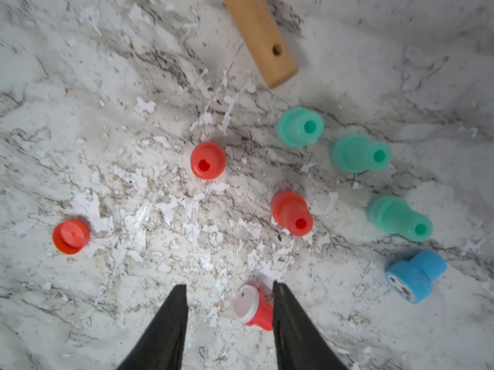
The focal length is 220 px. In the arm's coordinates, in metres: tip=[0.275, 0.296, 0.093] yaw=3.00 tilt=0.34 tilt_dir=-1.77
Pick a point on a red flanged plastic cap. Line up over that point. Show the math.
Red flanged plastic cap: at (70, 234)
Going straight down, the gripper lands at: (223, 225)
Error right in the image ≈ -0.128 m
Error up in the image ≈ -0.008 m
Image right, in the arm's axes = (cos(yaw), sin(yaw)) = (cos(3.00), sin(3.00)) = (-0.990, 0.141)
Image up, in the arm's axes = (-sin(yaw), cos(yaw)) = (-0.141, -0.990)
Move = error right × image right + error up × image up = -0.128 × (-0.990, 0.141) + (-0.008) × (-0.141, -0.990) = (0.128, -0.010) m
Target = tip + move = (0.275, 0.296) + (0.128, -0.010) = (0.403, 0.286) m
Distance to move = √(0.128² + (-0.010)²) = 0.128 m
Already lined up (within 0.02 m)? 0.128 ≥ 0.02, so no
